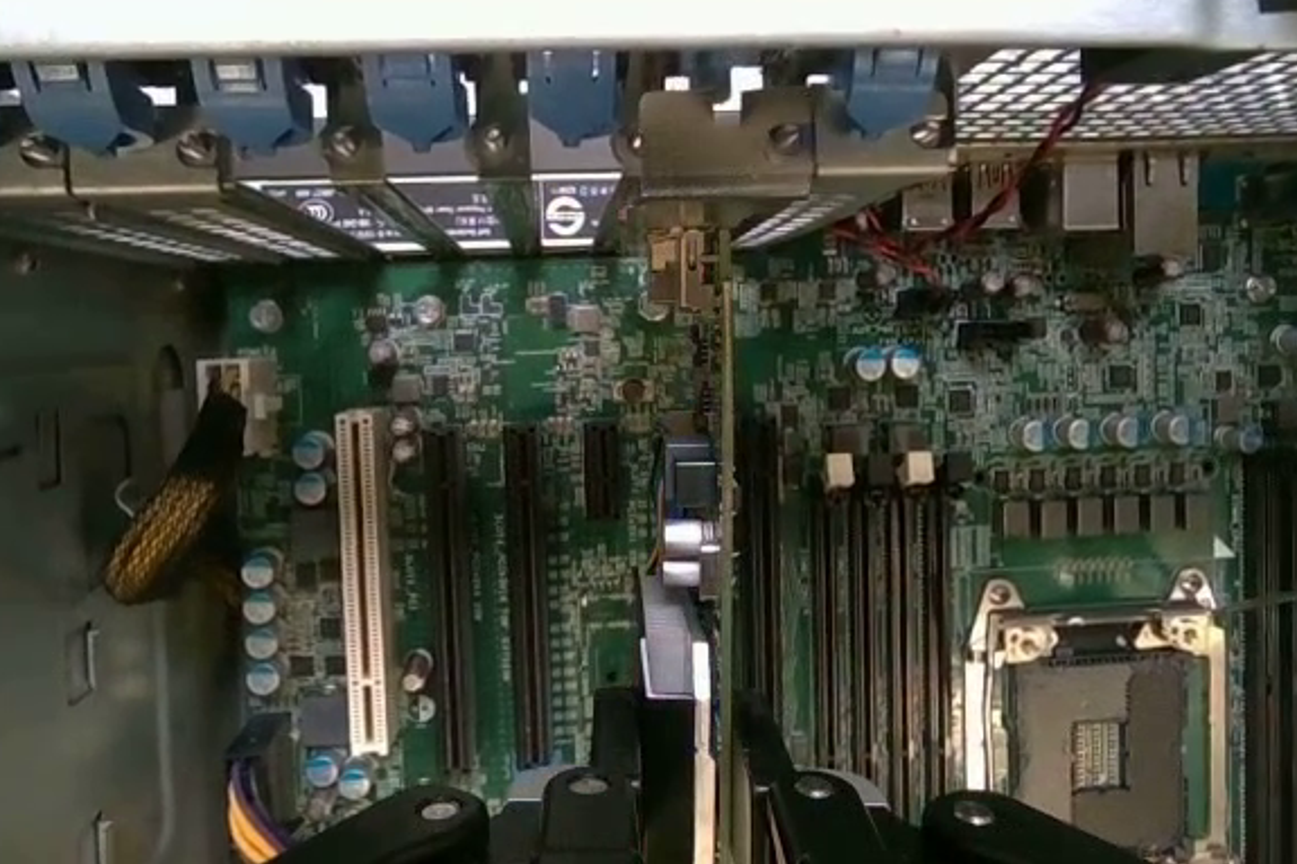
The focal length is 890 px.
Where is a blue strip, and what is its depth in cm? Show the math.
Location: (413, 91)
Endpoints: (369, 107), (466, 96)
Span in pixels = √((466 − 369)² + (107 − 96)²) = 98 px
True span ≈ 1.2 cm
Distance from the camera = focal length × true span / span in pixels = 890 × 1.2 / 98 = 10.9 cm
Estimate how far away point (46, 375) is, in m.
0.161
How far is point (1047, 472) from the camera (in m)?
0.242
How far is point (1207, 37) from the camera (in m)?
0.085
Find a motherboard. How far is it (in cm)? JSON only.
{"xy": [1029, 452], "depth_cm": 24.1}
